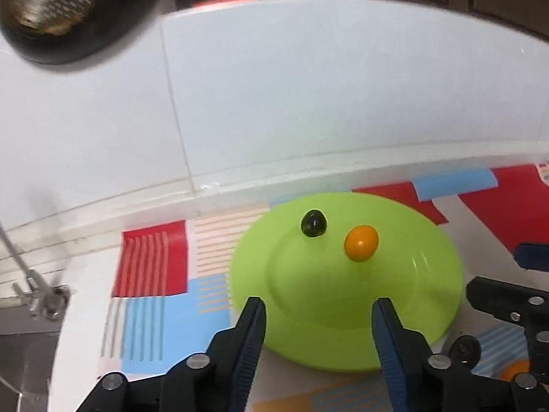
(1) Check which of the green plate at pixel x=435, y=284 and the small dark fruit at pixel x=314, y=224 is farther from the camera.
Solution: the small dark fruit
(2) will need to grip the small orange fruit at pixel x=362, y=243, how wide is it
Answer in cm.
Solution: 3.3cm
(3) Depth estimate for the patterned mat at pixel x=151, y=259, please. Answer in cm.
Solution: 29.2cm
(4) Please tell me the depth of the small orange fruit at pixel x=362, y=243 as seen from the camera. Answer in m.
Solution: 0.275m
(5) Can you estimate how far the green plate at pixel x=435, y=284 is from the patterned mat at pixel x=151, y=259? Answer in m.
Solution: 0.292m
